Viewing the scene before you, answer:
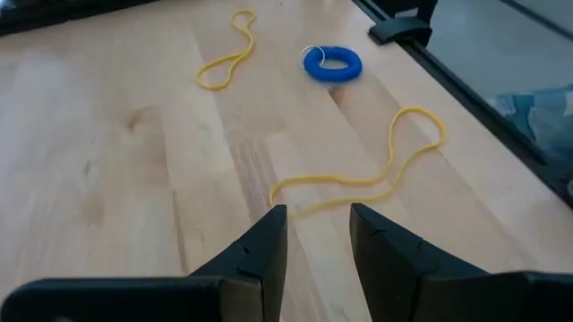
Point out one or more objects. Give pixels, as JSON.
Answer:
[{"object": "blue ring", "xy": [331, 63]}, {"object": "thin yellow band", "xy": [360, 182]}]

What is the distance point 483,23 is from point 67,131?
2242 mm

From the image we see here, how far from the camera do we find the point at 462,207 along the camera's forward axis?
181 mm

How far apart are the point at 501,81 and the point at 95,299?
186.6 centimetres

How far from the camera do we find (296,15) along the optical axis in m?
0.332

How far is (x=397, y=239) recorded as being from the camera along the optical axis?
75 millimetres

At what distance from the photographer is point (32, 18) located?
35.0cm

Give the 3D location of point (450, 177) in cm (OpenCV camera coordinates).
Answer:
(10.9, 0.9, 19.4)

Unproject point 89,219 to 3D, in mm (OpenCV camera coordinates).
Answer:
(-135, 38, 194)

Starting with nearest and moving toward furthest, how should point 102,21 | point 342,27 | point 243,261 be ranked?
point 243,261 → point 342,27 → point 102,21

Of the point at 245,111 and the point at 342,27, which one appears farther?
the point at 342,27

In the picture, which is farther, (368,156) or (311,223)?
(368,156)

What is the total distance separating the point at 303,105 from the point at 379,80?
0.074m

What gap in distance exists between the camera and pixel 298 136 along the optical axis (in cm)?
22.4

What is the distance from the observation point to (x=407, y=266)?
63 mm

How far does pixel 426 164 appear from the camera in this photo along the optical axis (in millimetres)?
201

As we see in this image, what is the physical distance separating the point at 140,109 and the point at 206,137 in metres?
0.076

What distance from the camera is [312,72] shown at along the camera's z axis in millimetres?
260
